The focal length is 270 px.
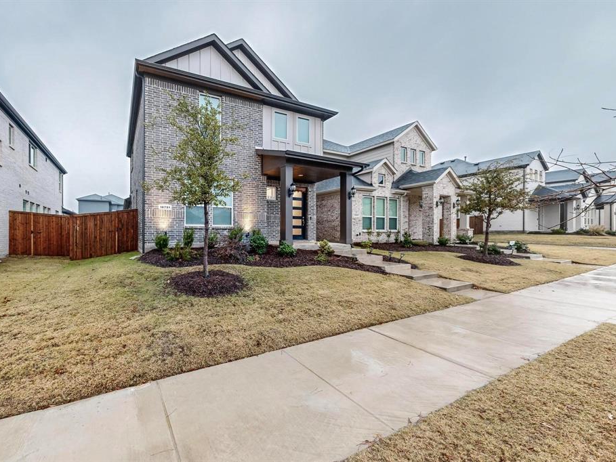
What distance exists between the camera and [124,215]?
10.5 m

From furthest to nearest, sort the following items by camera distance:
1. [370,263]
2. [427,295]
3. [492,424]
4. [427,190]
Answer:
1. [427,190]
2. [370,263]
3. [427,295]
4. [492,424]

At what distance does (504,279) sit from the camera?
878 centimetres

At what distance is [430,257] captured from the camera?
39.1 feet

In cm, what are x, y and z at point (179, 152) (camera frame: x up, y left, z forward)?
(181, 297, 604)

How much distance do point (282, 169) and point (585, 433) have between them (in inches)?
367

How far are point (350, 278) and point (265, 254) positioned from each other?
3531 mm

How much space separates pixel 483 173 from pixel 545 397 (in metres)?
12.7

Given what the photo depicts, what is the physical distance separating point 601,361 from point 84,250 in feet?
46.6

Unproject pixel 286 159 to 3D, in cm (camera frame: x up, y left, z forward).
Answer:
(267, 84, 996)

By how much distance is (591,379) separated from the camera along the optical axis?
3043 mm

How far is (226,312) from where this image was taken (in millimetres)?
4670

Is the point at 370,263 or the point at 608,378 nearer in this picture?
the point at 608,378

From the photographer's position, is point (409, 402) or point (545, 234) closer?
point (409, 402)

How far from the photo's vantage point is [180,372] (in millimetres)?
3072

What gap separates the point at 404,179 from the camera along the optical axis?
1936 centimetres

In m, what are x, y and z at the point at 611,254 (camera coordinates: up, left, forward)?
(-1.33, -17.20, 16.01)

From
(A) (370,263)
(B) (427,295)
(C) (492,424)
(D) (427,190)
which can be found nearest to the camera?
(C) (492,424)

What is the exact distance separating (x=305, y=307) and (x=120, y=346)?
3004mm

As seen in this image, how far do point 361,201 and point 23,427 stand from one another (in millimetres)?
15974

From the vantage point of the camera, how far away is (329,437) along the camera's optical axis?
2137 millimetres

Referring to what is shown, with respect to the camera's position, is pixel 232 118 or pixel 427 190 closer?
pixel 232 118

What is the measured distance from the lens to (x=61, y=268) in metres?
8.31
